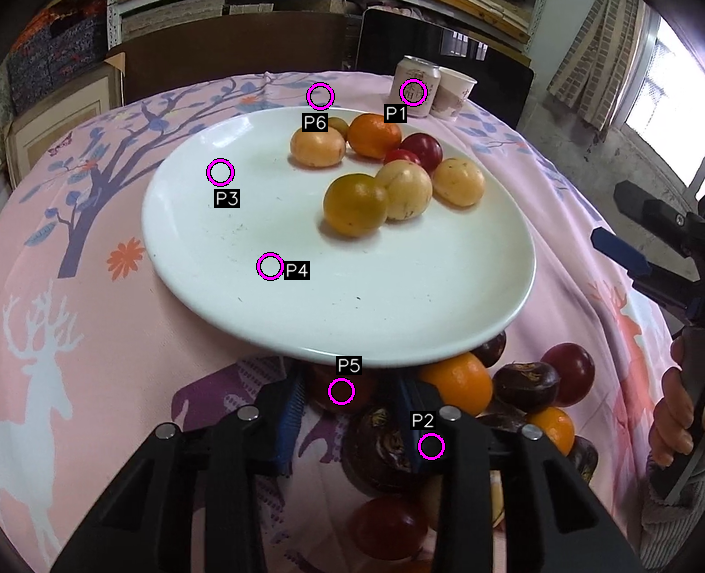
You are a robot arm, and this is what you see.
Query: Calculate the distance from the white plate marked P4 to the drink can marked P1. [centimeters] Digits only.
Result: 34.1
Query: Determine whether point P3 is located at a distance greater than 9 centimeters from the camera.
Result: yes
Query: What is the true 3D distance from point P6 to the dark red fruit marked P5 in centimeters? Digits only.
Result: 39.1
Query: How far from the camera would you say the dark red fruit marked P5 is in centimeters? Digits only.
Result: 10.5
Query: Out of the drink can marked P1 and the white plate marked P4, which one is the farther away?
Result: drink can
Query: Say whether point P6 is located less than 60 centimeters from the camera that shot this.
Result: yes
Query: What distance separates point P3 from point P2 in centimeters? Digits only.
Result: 21.1
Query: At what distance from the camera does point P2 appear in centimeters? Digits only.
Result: 6.7
